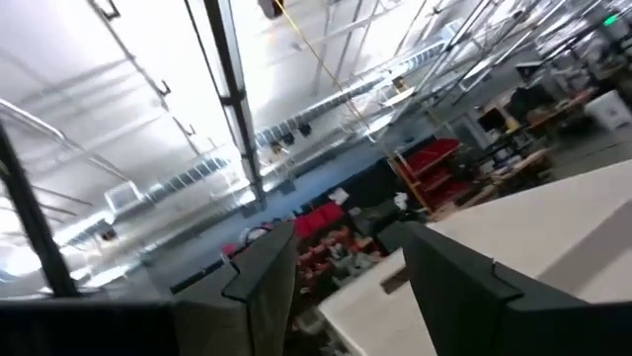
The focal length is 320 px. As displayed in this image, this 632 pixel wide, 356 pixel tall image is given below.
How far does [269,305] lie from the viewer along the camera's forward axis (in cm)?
7.1

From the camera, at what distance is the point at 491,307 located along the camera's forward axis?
0.199 feet

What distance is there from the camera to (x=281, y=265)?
3.21 inches

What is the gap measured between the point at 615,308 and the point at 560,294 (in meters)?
0.025

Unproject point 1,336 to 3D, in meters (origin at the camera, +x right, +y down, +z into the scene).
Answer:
(-0.036, 0.018, 0.036)

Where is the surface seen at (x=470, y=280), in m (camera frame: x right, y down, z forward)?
(0.033, 0.021, 0.067)

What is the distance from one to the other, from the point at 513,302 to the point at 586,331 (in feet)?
0.050

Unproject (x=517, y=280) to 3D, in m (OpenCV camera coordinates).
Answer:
(0.041, 0.020, 0.064)

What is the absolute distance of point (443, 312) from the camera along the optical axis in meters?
0.078

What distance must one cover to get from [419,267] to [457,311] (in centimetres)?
2.0

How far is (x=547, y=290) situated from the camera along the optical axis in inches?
2.39

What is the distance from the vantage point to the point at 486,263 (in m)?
0.073

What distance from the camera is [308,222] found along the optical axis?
281.1cm

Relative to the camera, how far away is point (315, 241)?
8.928ft

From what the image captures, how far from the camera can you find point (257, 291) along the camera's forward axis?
0.063m
